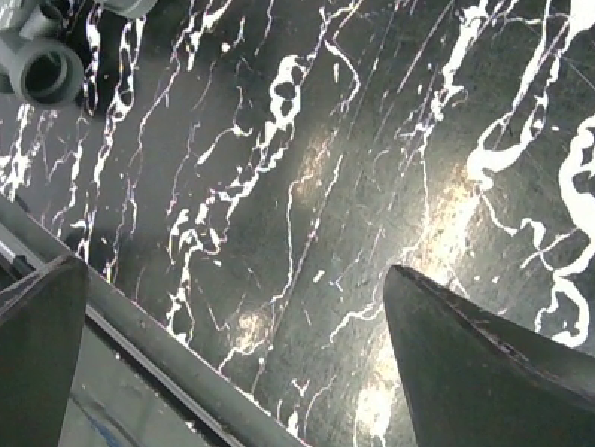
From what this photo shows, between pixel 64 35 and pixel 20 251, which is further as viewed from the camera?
pixel 20 251

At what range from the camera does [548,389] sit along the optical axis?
76 mm

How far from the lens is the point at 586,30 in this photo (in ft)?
0.84

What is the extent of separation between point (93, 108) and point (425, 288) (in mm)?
407

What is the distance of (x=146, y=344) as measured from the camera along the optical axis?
430 mm

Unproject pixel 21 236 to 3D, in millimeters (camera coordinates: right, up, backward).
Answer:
(-265, -13, -537)

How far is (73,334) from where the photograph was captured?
0.14m

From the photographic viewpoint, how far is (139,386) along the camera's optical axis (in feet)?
1.37

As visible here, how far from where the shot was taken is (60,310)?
0.430 feet

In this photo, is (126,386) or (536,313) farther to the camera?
(126,386)

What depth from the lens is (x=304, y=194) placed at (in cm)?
33.8

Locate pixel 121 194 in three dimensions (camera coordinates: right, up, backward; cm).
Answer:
(-13.6, 2.2, -43.8)

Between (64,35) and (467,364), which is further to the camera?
(64,35)

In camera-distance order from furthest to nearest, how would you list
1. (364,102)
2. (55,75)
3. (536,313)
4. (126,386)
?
1. (55,75)
2. (126,386)
3. (364,102)
4. (536,313)

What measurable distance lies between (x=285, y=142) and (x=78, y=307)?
0.711 feet

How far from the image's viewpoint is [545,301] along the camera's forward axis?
0.26 metres

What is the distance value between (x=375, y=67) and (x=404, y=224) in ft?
0.28

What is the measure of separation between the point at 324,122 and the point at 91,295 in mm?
257

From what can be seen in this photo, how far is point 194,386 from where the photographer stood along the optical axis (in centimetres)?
39.8

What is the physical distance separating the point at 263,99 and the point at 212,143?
0.05 meters

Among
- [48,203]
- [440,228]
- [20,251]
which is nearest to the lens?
[440,228]

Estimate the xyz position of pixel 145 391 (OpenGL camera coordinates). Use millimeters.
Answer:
(-109, -120, -413)

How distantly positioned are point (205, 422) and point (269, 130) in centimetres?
19.6
